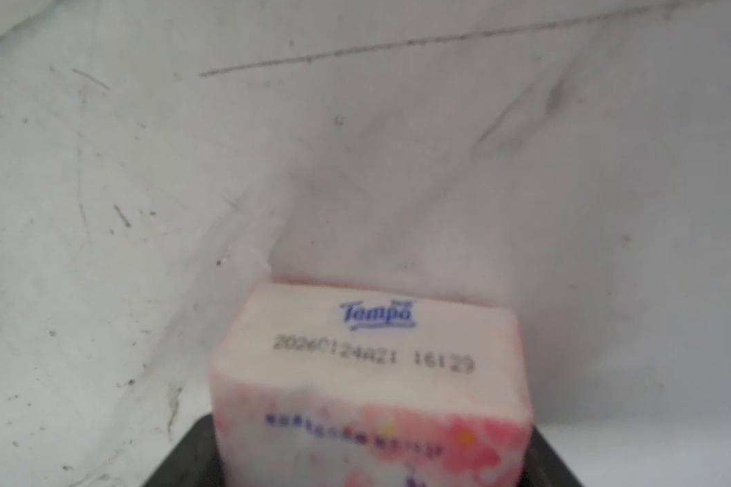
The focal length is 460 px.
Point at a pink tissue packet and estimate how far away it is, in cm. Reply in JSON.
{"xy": [374, 403], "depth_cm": 6.9}
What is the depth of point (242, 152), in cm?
9.0
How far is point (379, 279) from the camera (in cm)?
9.5
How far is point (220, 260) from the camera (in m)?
0.100
